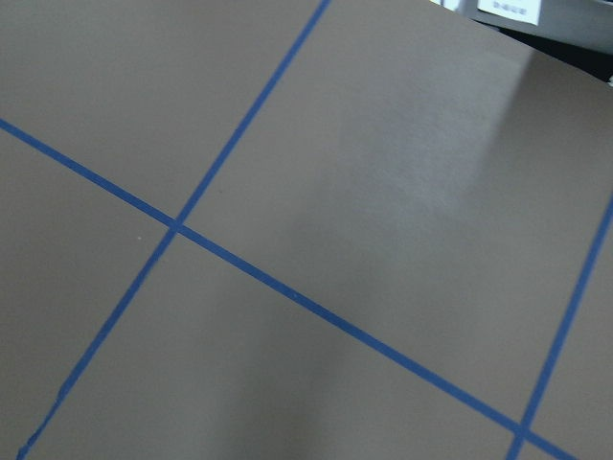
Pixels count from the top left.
Compute the depth of the spot at column 388, row 428 in camera coordinates. No need to be exact.

Looks like 43 centimeters.

Compute the depth of the spot at column 88, row 329 in camera coordinates. No need to be exact.

Looks like 45 centimeters.

Compute the depth of the spot at column 422, row 225 in camera coordinates. No need to be exact.

Looks like 48 centimeters.

